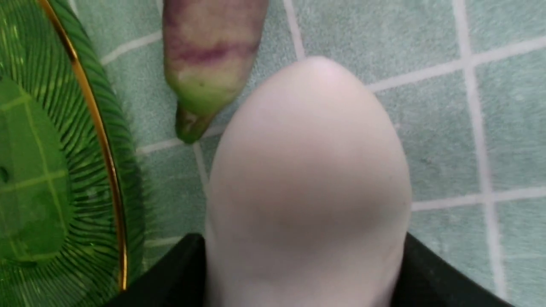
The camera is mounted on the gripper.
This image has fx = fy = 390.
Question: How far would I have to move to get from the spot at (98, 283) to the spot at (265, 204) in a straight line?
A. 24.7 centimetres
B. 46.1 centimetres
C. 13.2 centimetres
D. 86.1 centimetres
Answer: C.

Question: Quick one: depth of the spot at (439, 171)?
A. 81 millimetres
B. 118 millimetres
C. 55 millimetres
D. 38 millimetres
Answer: B.

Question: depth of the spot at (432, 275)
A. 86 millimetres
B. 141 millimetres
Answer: A.

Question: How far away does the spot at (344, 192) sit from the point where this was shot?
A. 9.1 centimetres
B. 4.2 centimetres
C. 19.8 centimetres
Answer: A.

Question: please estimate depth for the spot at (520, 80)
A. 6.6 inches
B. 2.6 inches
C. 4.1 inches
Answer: C.

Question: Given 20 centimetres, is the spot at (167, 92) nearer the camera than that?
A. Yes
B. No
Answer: A.

